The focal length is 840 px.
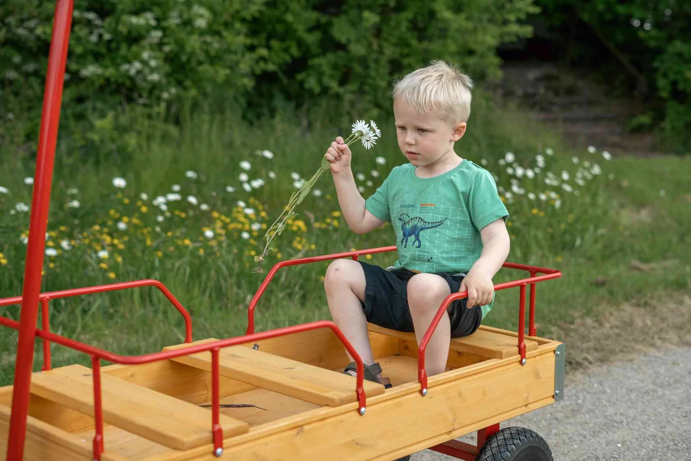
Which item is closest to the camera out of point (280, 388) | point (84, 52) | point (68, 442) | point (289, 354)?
point (68, 442)

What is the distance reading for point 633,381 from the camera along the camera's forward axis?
15.7 feet

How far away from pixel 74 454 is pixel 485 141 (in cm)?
654

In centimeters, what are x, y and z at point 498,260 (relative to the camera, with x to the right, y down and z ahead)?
(53, 10, 294)

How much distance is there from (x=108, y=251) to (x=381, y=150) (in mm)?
3064

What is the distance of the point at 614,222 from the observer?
7.88m

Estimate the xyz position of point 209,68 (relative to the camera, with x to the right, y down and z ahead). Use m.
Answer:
(-1.27, -1.51, 7.88)

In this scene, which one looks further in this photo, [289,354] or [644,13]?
[644,13]

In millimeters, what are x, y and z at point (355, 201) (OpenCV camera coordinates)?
(40, -117, 3449)

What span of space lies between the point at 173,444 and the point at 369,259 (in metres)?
4.06

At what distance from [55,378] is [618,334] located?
3871mm

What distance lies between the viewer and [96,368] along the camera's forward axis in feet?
7.13

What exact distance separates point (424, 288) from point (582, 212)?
5.10 metres

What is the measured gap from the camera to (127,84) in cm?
756

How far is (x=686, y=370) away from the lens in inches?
197

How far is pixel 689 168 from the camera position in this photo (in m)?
10.1

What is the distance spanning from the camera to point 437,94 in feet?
10.0

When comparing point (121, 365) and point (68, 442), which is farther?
point (121, 365)

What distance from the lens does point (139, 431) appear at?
223 centimetres

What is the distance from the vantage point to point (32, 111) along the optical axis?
7578mm

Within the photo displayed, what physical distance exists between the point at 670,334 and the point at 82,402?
14.1 feet

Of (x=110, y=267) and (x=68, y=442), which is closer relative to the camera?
(x=68, y=442)

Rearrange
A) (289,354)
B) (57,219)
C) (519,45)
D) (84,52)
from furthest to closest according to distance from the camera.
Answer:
(519,45)
(84,52)
(57,219)
(289,354)
